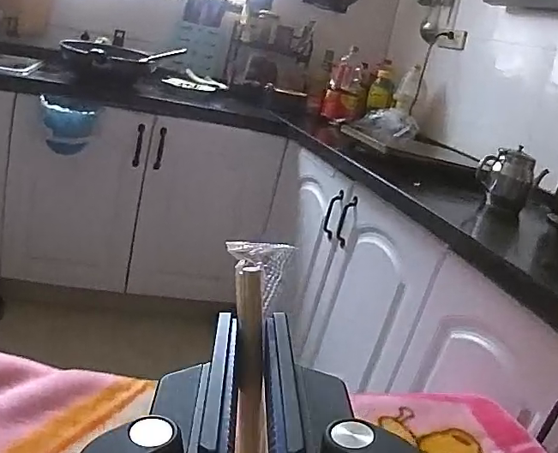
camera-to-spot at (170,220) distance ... 1.59 metres
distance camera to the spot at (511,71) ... 1.48 metres
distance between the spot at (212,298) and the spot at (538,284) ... 1.24 metres
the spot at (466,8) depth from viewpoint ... 1.70 metres
